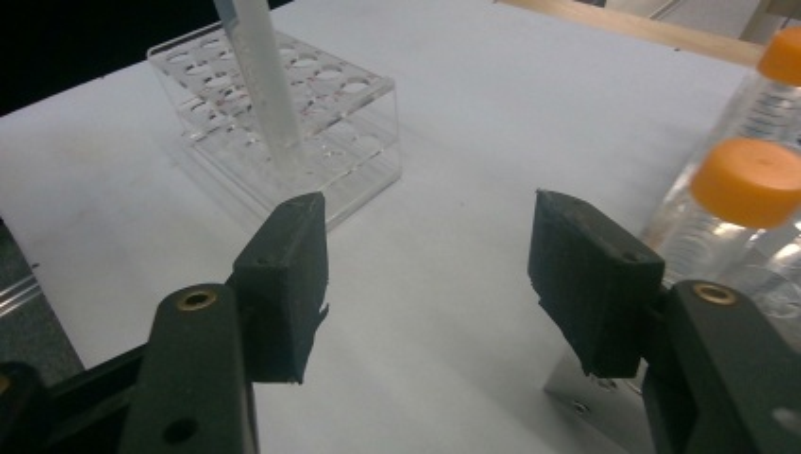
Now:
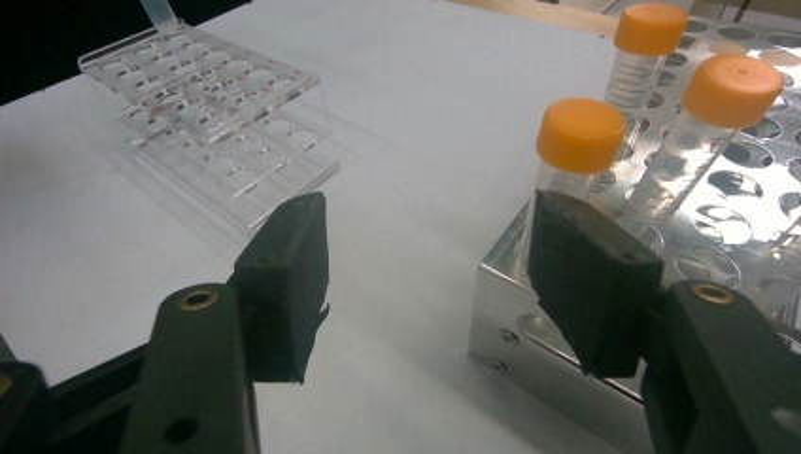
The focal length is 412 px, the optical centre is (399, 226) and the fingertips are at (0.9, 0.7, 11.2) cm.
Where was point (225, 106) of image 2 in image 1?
[294, 108]
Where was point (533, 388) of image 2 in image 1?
[617, 435]
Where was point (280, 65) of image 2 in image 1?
[352, 67]
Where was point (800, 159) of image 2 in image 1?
out of view
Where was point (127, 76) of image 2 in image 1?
[195, 70]
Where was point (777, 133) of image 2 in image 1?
out of view
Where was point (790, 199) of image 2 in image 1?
out of view
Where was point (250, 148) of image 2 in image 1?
[314, 151]
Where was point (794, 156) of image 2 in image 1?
out of view
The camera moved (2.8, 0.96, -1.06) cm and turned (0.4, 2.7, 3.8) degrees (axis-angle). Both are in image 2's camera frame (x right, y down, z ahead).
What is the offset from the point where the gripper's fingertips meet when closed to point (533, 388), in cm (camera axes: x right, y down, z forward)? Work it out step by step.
Same point in image 1: (617, 435)
Lens distortion: small
Corrected for the turn = (617, 435) rotated by (-0.4, -2.7, -3.8) degrees = (606, 420)
Parallax in x = 606 - 533 = 73 px
Pixels from centre = 606 - 399 = 207 px
Depth = (focal length * move right - pixels from centre * move ahead) / parallax = (412 * 2.8 - 207 * (-1.06)) / 73 = (1153.6 - (-219.42)) / 73 = 1373.02 / 73 = 18.8 cm
Right of the camera = (x - centre x) * depth / focal length = (533 - 399) * 18.8 / 412 = 6.1 cm
Down from the camera = (y - centre y) * depth / focal length = (388 - 226) * 18.8 / 412 = 7.4 cm
Offset = (right, down, depth) - fingertips = (6.1, 7.4, 18.8) - (0.9, 0.7, 11.2) = (5.2, 6.7, 7.6) cm
Between the fingers? no
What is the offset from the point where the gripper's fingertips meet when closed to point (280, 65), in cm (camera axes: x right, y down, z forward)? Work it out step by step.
Same point in image 1: (352, 67)
Lens distortion: small
Corrected for the turn = (352, 67) rotated by (-0.4, -2.7, -3.8) degrees = (322, 73)
Parallax in x = 322 - 280 = 42 px
Pixels from centre = 322 - 399 = -77 px
Depth = (focal length * move right - pixels from centre * move ahead) / parallax = (412 * 2.8 - (-77) * (-1.06)) / 42 = (1153.6 - 81.62) / 42 = 1071.98 / 42 = 25.5 cm
Right of the camera = (x - centre x) * depth / focal length = (280 - 399) * 25.5 / 412 = -7.4 cm
Down from the camera = (y - centre y) * depth / focal length = (65 - 226) * 25.5 / 412 = -10.0 cm
Offset = (right, down, depth) - fingertips = (-7.4, -10.0, 25.5) - (0.9, 0.7, 11.2) = (-8.3, -10.7, 14.3) cm
Between the fingers? no
